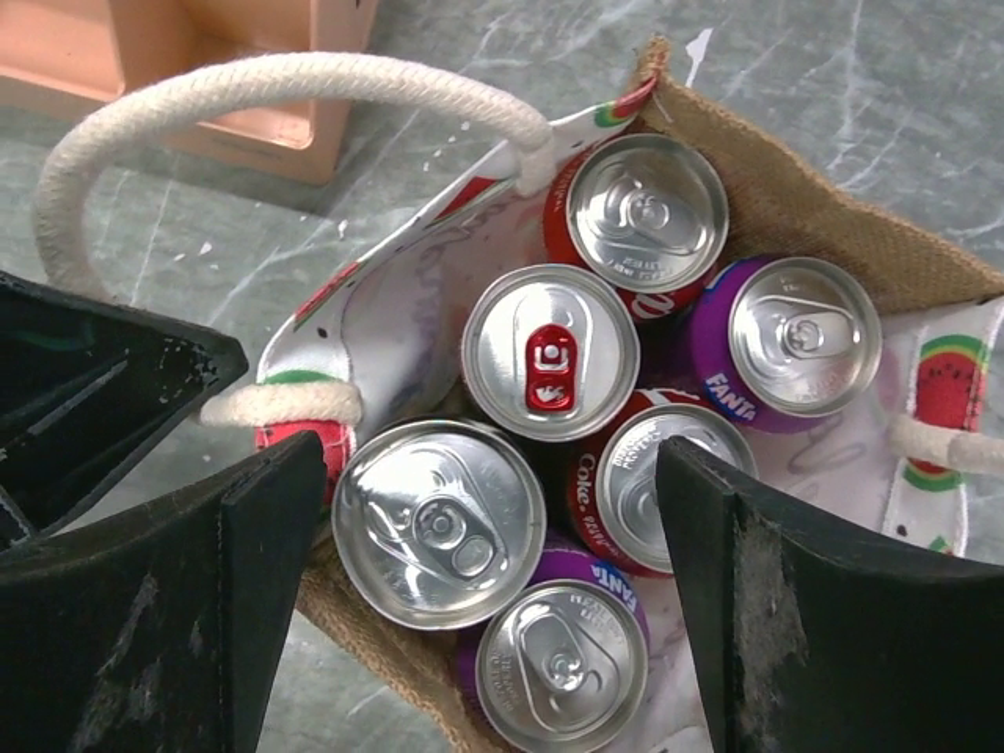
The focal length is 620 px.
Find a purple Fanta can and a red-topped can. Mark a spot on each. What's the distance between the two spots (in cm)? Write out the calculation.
Purple Fanta can: pixel (782, 333), depth ≈ 20.3 cm
Red-topped can: pixel (636, 210), depth ≈ 20.0 cm
Gap in the image plane ≈ 6.3 cm
Depth gap = 20.3 - 20.0 = 0.3 cm
Total distance = √(gap in the image plane² + depth gap²) = √(6.3² + 0.3²) = 6.3 cm
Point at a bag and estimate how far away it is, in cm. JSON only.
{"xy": [364, 356], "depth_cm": 19.2}
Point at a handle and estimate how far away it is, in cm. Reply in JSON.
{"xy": [270, 79], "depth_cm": 13.5}
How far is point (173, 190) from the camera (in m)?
0.30
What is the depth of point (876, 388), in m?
0.21
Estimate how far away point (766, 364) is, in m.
0.20
